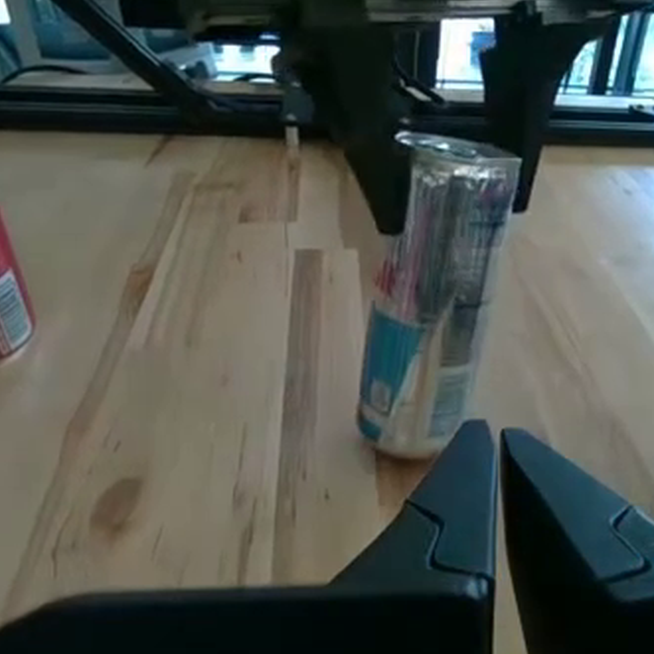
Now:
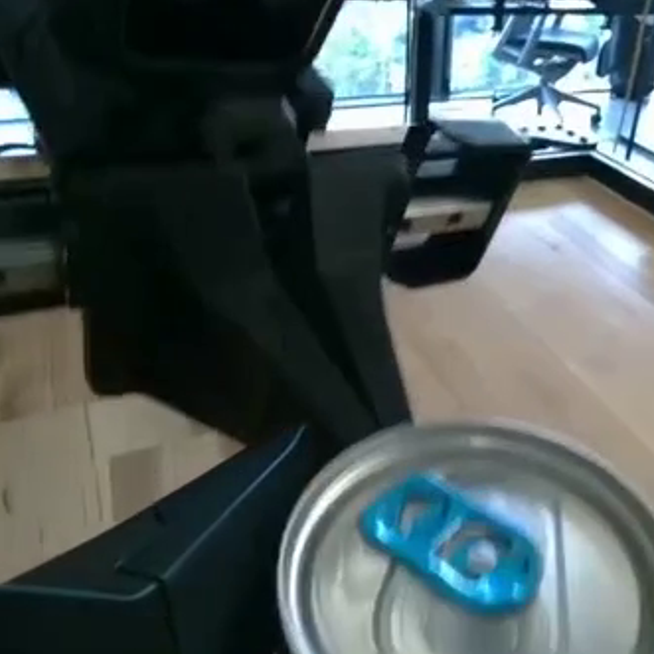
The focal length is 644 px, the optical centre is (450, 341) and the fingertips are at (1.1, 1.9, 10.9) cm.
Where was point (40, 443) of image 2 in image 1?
[259, 236]
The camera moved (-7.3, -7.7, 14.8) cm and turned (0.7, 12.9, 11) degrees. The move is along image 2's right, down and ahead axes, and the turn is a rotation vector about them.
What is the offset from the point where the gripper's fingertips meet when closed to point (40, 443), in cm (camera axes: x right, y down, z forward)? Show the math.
In image 1: (259, 236)
Lens distortion: small
Without the rotation = (259, 236) rotated by (-0.7, -12.9, -11) degrees = (70, 291)
Disparity in y = 291 − 443 = -152 px
Pixels from centre = 291 − 341 = -50 px
Depth = (focal length × move down − pixels from centre × move ahead) ÷ disparity = (644 × (-7.7) − (-50) × 14.8) ÷ (-152) = (-4958.8 − (-740)) ÷ (-152) = -4218.8 ÷ (-152) = 27.8 cm
Right of the camera ≈ -17.9 cm
Down from the camera ≈ 4.5 cm
From the fingertips = (right, down, depth) − fingertips = (-17.9, 4.5, 27.8) − (1.1, 1.9, 10.9) = (-19.0, 2.6, 16.9) cm
Between the fingers? no
